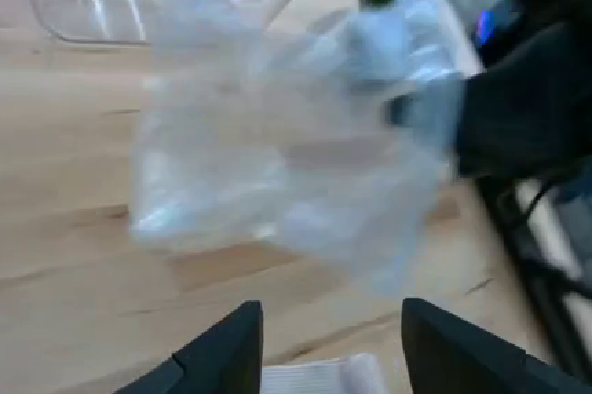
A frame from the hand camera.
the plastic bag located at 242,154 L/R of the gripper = left
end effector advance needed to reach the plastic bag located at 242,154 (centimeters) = 36.2
